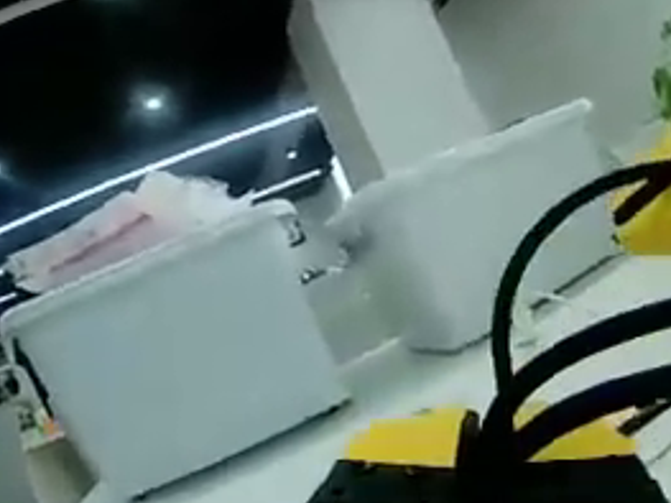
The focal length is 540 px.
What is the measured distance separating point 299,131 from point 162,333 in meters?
4.965

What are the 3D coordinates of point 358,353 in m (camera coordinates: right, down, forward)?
(0.039, 0.203, 1.066)

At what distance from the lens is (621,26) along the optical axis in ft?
8.559

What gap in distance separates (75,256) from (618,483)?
2.416 feet

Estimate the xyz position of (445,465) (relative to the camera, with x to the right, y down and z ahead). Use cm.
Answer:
(1.6, 3.6, 8.4)

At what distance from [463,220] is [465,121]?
2555 mm

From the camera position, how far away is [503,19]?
3.621 meters

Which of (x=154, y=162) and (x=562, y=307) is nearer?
(x=562, y=307)

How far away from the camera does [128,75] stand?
375.0cm

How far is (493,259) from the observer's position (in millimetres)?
696

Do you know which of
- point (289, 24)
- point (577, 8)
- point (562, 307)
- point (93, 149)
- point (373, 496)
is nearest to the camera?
point (373, 496)

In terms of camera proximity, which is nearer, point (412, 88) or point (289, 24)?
point (412, 88)

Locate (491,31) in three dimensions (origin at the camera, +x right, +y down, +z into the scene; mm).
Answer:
(1187, -1720, 3842)

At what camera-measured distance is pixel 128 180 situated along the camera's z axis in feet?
16.804

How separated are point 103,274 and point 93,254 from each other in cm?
7.9

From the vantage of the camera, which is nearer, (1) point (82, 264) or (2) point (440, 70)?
(1) point (82, 264)

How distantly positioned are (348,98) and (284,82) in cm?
200.2

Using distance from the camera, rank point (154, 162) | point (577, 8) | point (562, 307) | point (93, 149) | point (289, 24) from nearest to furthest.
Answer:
1. point (562, 307)
2. point (577, 8)
3. point (289, 24)
4. point (93, 149)
5. point (154, 162)

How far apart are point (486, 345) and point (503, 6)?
363.8cm

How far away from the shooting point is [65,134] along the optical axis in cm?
416.6

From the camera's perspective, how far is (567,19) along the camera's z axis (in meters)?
3.002

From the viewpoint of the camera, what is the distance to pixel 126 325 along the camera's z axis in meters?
0.629

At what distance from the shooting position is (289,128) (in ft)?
17.616
